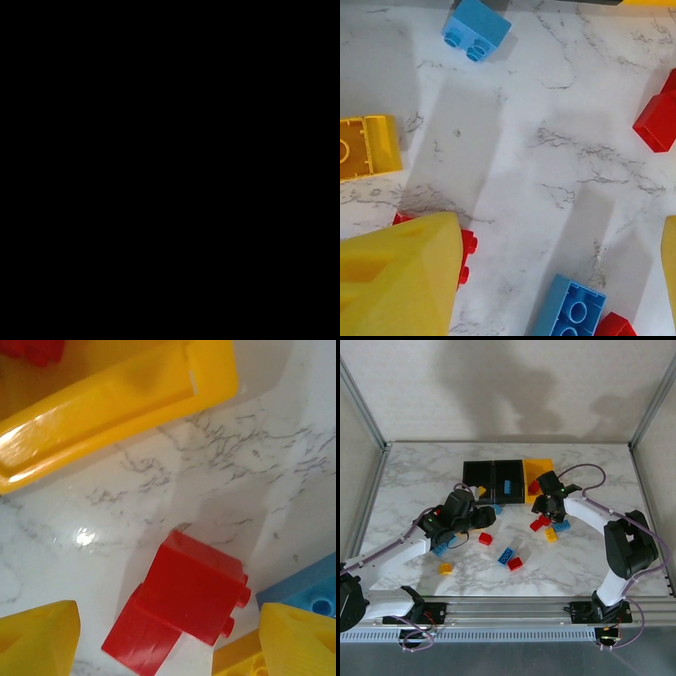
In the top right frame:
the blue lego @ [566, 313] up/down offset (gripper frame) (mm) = 145 down
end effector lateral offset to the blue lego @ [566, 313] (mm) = 2 right
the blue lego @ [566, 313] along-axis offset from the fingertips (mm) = 70
